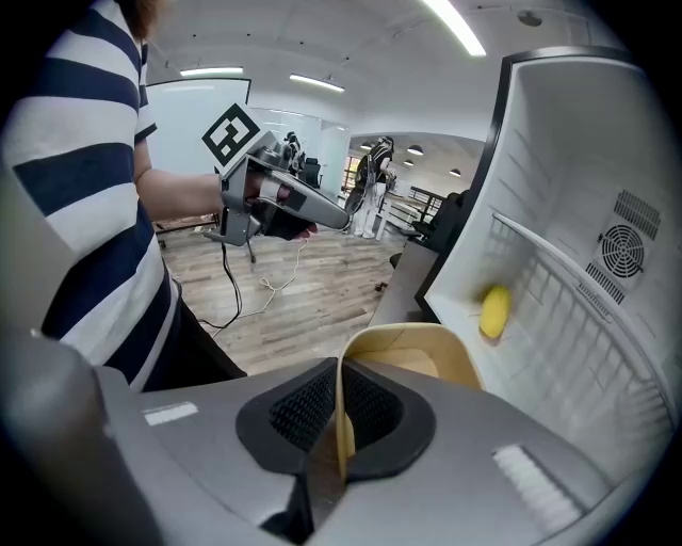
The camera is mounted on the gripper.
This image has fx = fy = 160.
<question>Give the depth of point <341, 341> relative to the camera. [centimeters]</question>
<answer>approximately 107.1 cm</answer>
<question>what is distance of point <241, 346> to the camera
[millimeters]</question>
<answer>approximately 874 mm</answer>
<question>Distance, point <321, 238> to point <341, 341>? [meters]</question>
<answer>approximately 1.676 m</answer>
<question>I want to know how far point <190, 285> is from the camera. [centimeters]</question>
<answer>approximately 113.0 cm</answer>
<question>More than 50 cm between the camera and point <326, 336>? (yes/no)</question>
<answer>yes</answer>
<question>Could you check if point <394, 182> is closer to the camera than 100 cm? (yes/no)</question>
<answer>no</answer>
